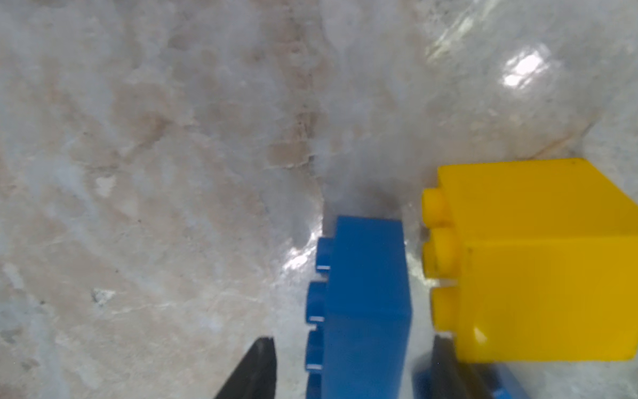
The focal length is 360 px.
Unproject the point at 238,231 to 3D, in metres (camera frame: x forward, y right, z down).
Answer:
(0.113, -0.024, 0.008)

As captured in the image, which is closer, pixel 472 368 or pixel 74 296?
pixel 472 368

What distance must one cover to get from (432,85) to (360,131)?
0.83 inches

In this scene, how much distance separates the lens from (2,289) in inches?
5.47

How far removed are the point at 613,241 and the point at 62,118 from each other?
5.18 inches

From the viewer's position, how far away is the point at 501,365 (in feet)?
0.406

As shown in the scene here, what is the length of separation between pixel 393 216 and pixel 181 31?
0.232 feet

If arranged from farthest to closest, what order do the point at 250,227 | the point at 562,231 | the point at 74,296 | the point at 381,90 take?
the point at 74,296 → the point at 250,227 → the point at 381,90 → the point at 562,231

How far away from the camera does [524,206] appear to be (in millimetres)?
73

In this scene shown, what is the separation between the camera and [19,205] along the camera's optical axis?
11.9cm

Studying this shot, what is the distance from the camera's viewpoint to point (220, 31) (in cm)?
8.4

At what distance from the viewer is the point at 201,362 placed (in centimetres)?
14.7

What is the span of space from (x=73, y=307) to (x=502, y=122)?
150 mm

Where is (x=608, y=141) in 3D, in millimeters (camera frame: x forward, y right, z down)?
(84, 74, -14)

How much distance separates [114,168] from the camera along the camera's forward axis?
10.8cm

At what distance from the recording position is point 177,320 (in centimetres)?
13.6

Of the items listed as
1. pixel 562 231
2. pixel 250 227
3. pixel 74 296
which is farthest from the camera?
pixel 74 296

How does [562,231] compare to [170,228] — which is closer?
[562,231]

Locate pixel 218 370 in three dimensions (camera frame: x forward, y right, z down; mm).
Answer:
(148, -37, 59)

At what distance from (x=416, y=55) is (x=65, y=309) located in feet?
0.468

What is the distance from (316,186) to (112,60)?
59 mm

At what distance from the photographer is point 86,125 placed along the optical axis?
102 mm

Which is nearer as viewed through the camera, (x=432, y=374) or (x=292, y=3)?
(x=292, y=3)
